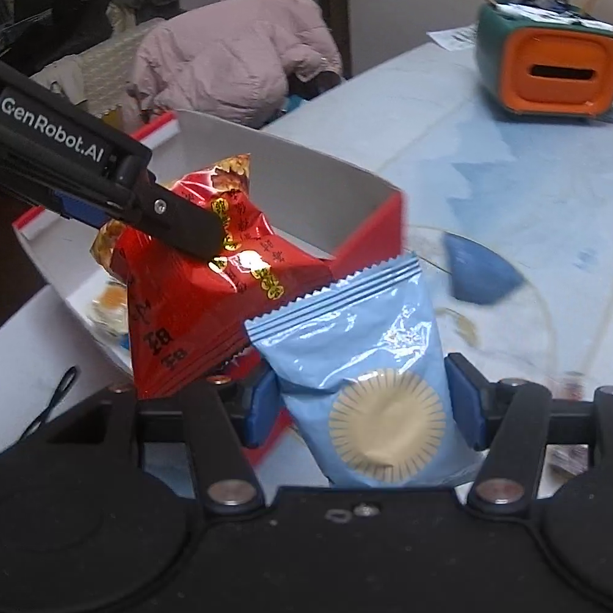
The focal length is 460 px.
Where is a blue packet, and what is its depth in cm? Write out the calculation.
Location: (355, 356)
Opposite edges: (295, 421), (443, 365)
Apparent span = sqrt((443 - 295)^2 + (421 - 365)^2) = 158 px
Actual span ≈ 4.4 cm
Depth = focal length * actual span / apparent span = 460 * 4.4 / 158 = 12.8 cm
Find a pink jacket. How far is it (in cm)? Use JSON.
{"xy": [226, 58], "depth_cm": 94.8}
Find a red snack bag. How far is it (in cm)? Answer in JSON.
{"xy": [188, 309], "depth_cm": 18.2}
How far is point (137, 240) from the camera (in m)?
0.18
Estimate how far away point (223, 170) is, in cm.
21.1
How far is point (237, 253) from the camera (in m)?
0.20
